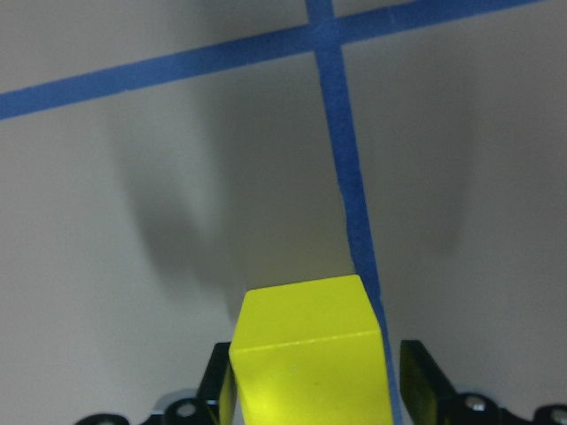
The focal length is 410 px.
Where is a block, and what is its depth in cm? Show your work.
Location: (307, 360)
Edge pixels: (233, 367), (383, 348)
Apparent span = sqrt((383 - 233)^2 + (367 - 348)^2) = 151 px
Physical span: about 4.9 cm
Depth = focal length * physical span / apparent span = 410 * 4.9 / 151 = 13.3 cm
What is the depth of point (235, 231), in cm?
17.4
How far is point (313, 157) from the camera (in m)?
0.167
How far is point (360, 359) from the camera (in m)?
0.132
